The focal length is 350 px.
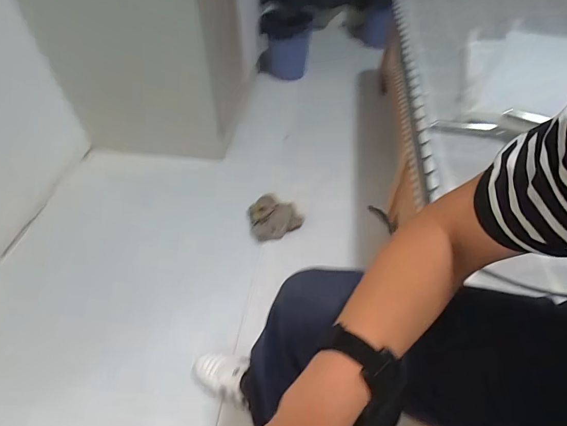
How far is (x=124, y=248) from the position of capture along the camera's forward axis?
1.546 m

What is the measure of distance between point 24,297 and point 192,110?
964 millimetres

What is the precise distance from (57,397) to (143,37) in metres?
1.239

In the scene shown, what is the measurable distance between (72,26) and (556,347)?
159.7cm

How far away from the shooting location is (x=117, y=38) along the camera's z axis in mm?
1189

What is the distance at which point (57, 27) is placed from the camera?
1247mm

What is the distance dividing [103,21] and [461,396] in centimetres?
136.7

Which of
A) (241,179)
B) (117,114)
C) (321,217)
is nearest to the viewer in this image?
(117,114)

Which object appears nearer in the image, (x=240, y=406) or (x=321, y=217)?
(x=240, y=406)

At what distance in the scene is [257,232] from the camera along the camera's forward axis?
41.55 inches

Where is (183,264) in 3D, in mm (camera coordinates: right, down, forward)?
(-509, 261, 1732)

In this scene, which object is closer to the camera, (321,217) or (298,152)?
(298,152)

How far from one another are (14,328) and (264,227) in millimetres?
922

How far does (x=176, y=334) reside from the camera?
164.3 cm

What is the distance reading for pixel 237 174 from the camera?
1.832 metres

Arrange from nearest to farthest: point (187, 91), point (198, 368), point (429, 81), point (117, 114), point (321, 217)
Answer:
point (198, 368) → point (429, 81) → point (187, 91) → point (117, 114) → point (321, 217)

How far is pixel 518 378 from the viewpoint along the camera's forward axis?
1.249 feet

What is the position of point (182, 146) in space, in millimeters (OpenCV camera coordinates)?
(-514, -337, 1750)

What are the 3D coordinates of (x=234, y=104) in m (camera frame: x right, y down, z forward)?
(-0.212, -0.466, 1.490)

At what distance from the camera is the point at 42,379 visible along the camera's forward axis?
1.143 metres

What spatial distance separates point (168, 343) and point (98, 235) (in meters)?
0.596

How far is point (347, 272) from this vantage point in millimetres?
449

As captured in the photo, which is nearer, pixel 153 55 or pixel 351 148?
pixel 153 55
